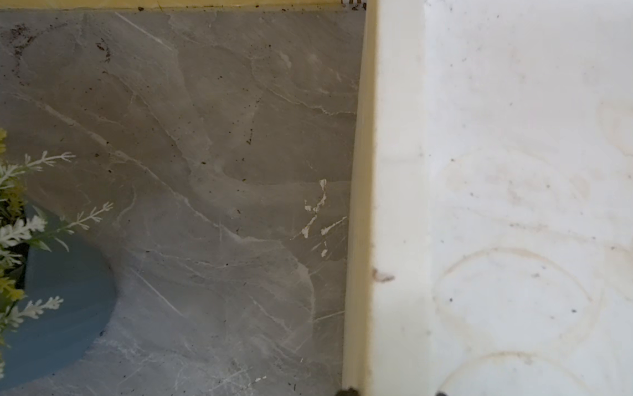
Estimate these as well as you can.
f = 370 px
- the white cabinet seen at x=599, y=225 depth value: 11.9 cm
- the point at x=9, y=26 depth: 45.5 cm
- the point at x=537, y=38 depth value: 14.5 cm
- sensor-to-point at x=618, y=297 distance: 11.1 cm
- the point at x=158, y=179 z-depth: 38.4 cm
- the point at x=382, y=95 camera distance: 10.2 cm
